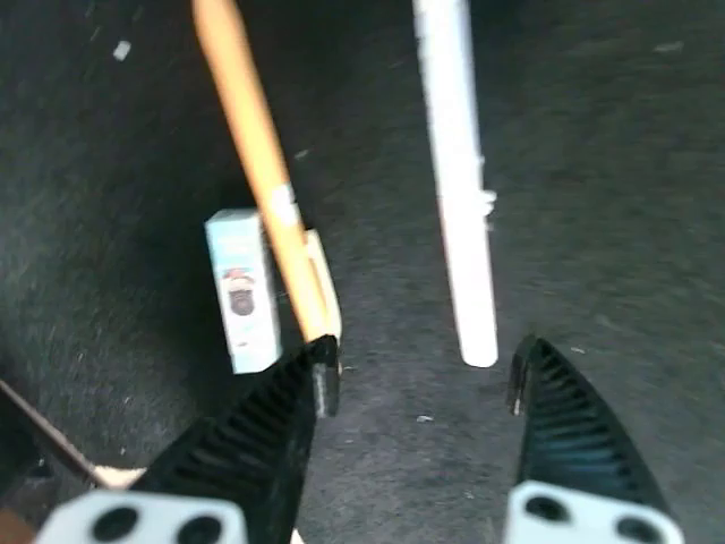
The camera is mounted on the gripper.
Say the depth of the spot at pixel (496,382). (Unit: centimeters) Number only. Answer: 23.2
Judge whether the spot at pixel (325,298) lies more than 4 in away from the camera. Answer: Yes.
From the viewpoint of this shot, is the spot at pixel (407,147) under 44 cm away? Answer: Yes.
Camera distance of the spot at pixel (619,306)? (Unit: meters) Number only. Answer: 0.220
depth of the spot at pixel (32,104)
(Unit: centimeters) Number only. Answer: 18.4
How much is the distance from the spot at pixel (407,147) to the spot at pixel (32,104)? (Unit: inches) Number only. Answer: 5.4
